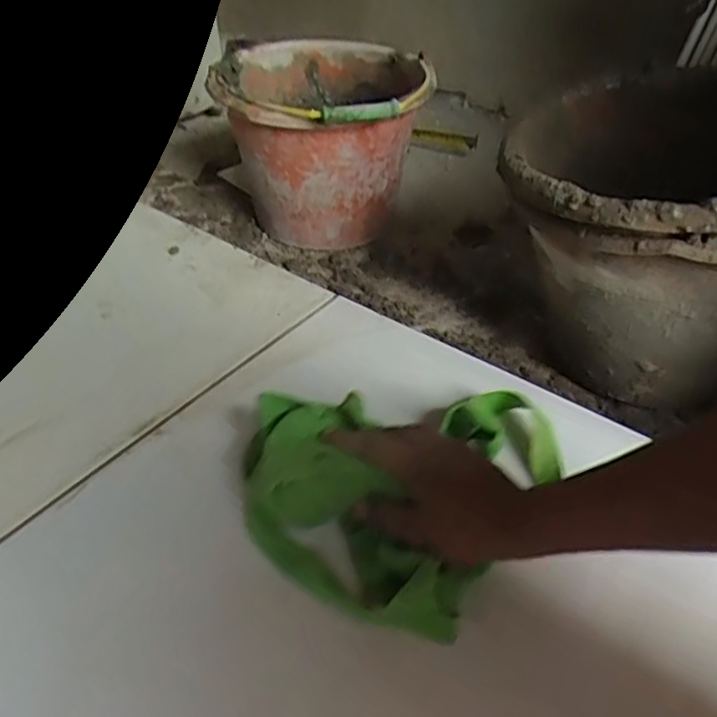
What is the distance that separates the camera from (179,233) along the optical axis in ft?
2.670

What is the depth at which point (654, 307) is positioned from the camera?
52.0cm

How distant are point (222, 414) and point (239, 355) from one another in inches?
4.07

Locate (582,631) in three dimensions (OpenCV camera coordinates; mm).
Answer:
(144, 176, 423)

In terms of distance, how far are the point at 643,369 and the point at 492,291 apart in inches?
9.68

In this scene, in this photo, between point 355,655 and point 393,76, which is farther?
point 393,76

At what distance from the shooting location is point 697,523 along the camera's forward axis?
0.331 metres

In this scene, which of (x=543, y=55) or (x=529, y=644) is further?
(x=543, y=55)

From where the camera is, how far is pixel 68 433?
0.571 meters

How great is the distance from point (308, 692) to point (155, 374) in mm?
337

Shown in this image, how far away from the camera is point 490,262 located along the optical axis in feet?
2.767

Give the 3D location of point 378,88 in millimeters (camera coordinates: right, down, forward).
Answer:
(30, -394, 957)

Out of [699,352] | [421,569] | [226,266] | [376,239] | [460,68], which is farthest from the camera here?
[460,68]

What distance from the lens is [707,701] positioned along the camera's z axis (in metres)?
0.408

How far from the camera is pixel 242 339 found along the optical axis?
66.9 cm

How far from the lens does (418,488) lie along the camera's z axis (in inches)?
17.54

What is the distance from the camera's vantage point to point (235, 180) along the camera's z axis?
3.263 feet

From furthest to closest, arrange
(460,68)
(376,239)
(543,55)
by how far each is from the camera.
(460,68), (543,55), (376,239)

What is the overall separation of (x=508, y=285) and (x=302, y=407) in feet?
1.244

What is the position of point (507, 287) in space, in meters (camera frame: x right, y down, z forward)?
(0.178, -0.084, 0.785)

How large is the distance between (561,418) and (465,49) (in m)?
0.952

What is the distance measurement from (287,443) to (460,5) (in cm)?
102.5
